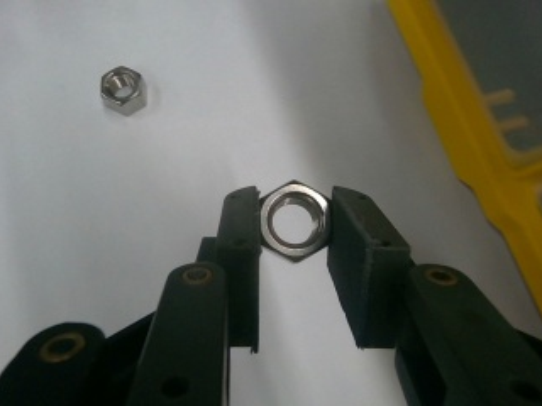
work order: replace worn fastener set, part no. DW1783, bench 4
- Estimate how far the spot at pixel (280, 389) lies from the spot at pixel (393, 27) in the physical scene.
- My estimate is 207 millimeters.
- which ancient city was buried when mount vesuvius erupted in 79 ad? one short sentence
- the eruption buried the roman city of pompeii.
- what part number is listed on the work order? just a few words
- part no. DW1783
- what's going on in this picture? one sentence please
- a dark gripper has its two fingers around a metal hex nut over a white surface, with a smaller nut farther back and part of a yellow object on the right.
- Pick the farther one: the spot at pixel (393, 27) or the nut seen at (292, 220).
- The spot at pixel (393, 27) is more distant.
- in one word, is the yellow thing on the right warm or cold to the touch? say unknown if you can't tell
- unknown
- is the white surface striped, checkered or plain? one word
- plain
